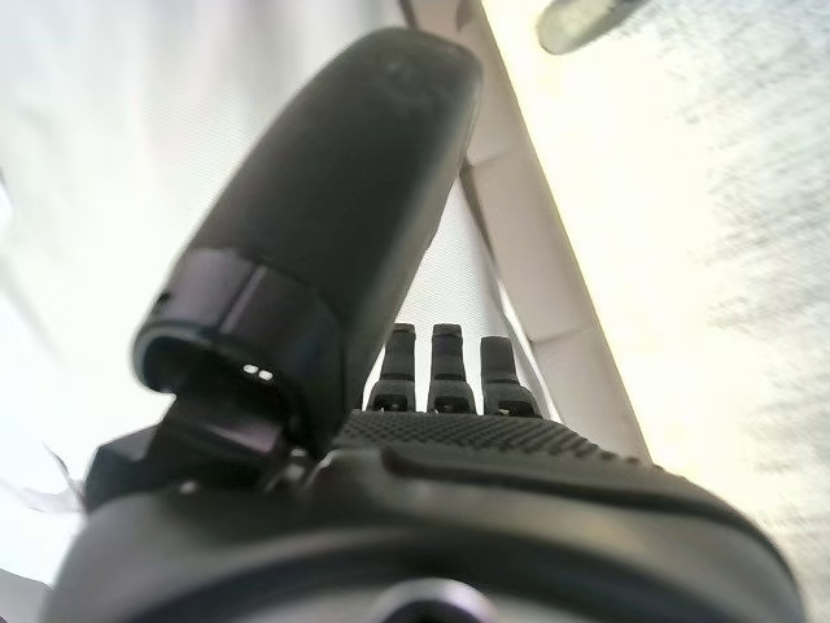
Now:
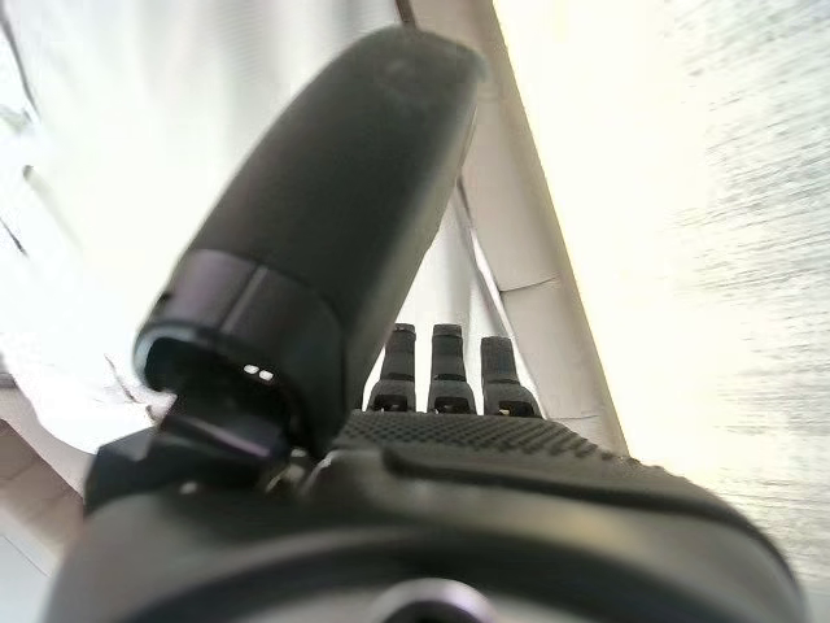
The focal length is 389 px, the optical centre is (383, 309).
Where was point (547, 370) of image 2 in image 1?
[580, 424]
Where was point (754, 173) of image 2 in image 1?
[757, 210]
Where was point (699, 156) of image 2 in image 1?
[703, 197]
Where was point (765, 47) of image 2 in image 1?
[758, 93]
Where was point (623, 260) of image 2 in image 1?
[634, 302]
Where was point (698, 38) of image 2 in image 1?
[692, 88]
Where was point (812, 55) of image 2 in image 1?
[803, 98]
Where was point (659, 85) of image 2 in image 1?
[658, 132]
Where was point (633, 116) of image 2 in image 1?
[634, 162]
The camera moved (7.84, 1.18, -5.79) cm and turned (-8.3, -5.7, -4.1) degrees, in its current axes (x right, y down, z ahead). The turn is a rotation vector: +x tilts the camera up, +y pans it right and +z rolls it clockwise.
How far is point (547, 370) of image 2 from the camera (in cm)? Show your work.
Same point in image 1: (580, 424)
Lens distortion: small
Without the rotation = (580, 424) rotated by (8.3, 5.7, 4.1) degrees = (616, 385)
Disparity in x = 616 - 547 = 69 px
Pixels from centre = 616 - 383 = 233 px
Depth = (focal length * move right - pixels from centre * move ahead) / disparity = (389 * 7.84 - 233 * (-5.79)) / 69 = (3049.76 - (-1349.07)) / 69 = 4398.83 / 69 = 63.8 cm
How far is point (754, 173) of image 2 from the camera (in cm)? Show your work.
Same point in image 1: (757, 210)
Lens distortion: small
Without the rotation = (757, 210) rotated by (8.3, 5.7, 4.1) degrees = (871, 165)
Disparity in x = 871 - 754 = 117 px
Pixels from centre = 871 - 383 = 488 px
Depth = (focal length * move right - pixels from centre * move ahead) / disparity = (389 * 7.84 - 488 * (-5.79)) / 117 = (3049.76 - (-2825.52)) / 117 = 5875.28 / 117 = 50.2 cm
